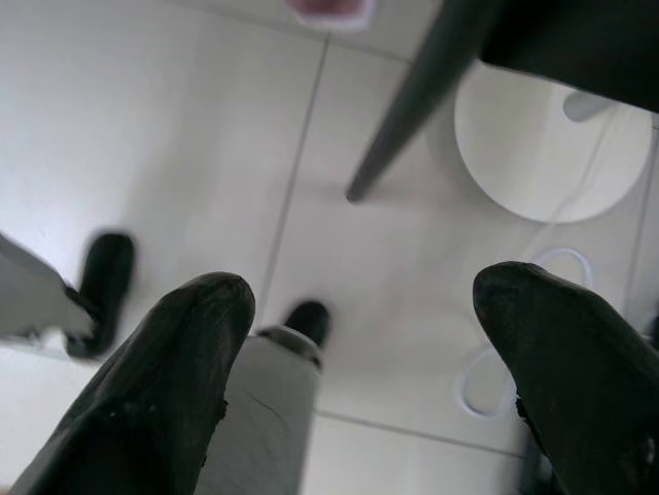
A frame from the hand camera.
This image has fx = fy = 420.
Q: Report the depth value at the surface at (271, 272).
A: 625 mm
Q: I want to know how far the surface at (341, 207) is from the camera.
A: 640 mm
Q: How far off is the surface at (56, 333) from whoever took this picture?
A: 610 mm
